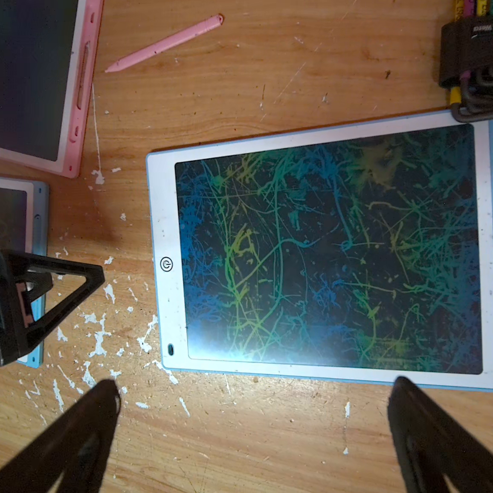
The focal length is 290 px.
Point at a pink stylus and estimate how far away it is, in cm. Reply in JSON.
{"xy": [213, 22], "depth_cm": 24.5}
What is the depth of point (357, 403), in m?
0.231
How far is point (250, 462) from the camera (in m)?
0.257
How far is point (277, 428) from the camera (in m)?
0.249
